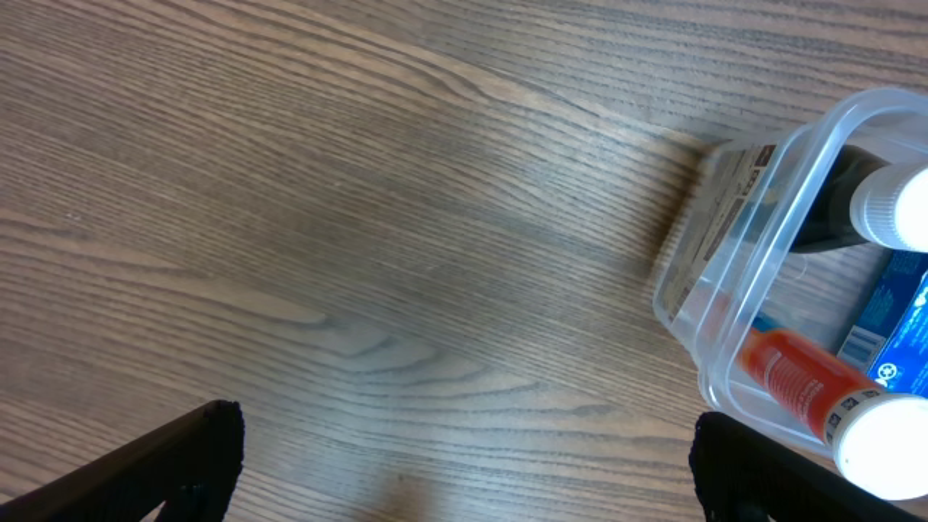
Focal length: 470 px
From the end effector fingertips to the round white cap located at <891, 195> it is 16 cm.
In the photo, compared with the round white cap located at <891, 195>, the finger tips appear lower.
